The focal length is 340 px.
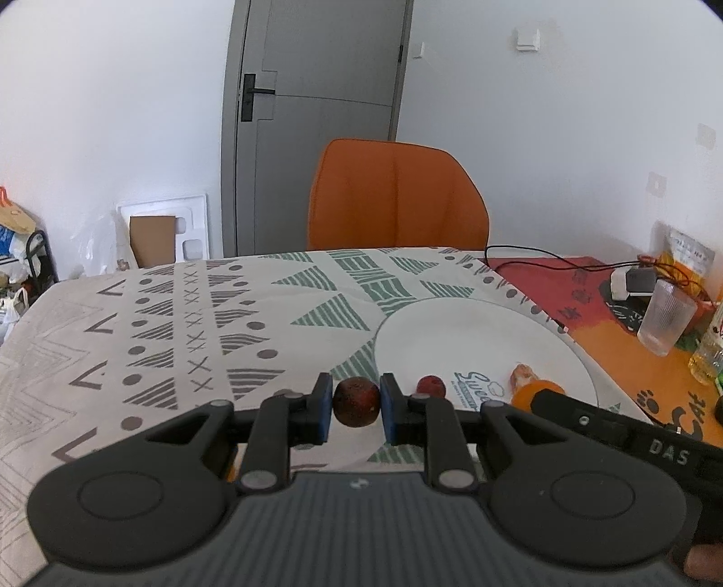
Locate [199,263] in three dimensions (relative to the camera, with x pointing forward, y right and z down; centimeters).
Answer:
(43.4, -22.2, -5.5)

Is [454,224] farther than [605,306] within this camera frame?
Yes

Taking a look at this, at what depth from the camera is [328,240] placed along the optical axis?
2.220 feet

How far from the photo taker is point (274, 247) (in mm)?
1714

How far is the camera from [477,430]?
9.2cm

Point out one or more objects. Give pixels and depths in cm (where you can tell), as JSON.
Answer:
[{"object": "patterned white tablecloth", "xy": [181, 325], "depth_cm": 31.2}, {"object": "red-and-orange mat", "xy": [601, 330], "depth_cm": 41.7}, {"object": "ribbed clear plastic cup", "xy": [667, 316]}, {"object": "small dark reddish-brown round fruit", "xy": [356, 401], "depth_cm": 12.7}, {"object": "orange upholstered chair", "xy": [398, 199], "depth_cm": 79.9}, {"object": "small red round fruit", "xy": [430, 385]}]

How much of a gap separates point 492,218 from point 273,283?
96.8 cm

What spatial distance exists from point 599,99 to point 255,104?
1.373 m

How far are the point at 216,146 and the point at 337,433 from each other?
5.015ft

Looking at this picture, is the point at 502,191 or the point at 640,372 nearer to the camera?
the point at 640,372

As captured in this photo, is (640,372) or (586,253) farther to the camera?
(586,253)

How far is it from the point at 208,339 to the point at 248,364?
5.4 cm

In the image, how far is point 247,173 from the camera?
1.465 meters

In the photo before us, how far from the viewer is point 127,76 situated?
97.6 cm

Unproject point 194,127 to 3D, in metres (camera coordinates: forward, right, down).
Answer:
(1.259, -0.749, -0.800)

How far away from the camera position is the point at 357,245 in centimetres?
73.0

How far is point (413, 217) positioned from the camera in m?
0.814

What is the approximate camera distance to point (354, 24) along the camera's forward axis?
1.236 metres
